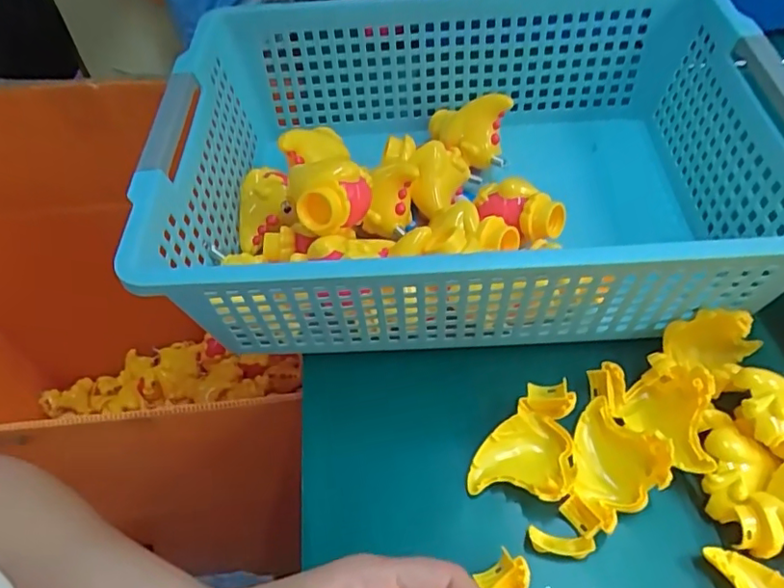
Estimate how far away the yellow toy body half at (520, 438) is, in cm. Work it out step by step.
Endpoints: (540, 385), (540, 500)
Actual size ≈ 6.6 cm
Size in the image = 500 - 385 = 115 px
Focal length ≈ 580 px
Distance from the camera = focal length × actual size / size in the image = 580 × 6.6 / 115 = 33.3 cm
